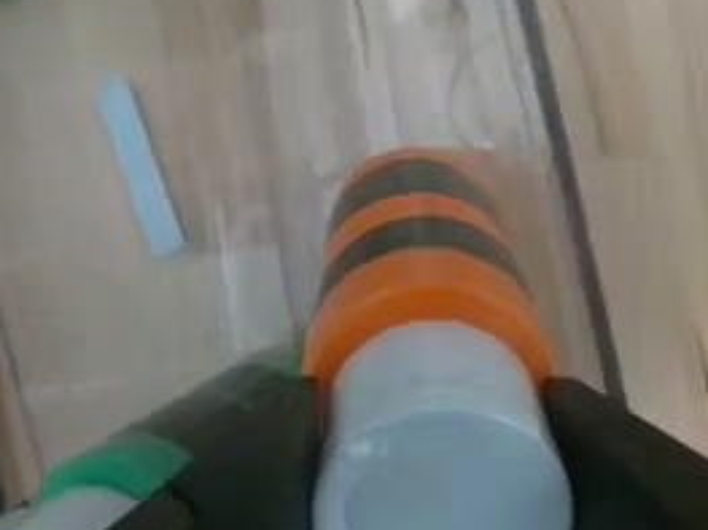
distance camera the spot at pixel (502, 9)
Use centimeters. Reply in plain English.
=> In this image, the depth of the spot at pixel (502, 9) is roughly 19.1 centimeters.
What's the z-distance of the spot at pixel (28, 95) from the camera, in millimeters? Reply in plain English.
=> Seen from the camera, the spot at pixel (28, 95) lies at a depth of 228 millimeters.
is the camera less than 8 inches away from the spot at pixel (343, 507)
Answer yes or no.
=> Yes
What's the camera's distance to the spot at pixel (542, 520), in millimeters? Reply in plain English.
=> Along the camera's viewing axis, the spot at pixel (542, 520) is 84 millimeters out.
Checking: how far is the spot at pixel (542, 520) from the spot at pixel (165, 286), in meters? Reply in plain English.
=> The distance of the spot at pixel (542, 520) from the spot at pixel (165, 286) is about 0.154 meters.
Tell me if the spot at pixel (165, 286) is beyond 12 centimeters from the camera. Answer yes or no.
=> Yes
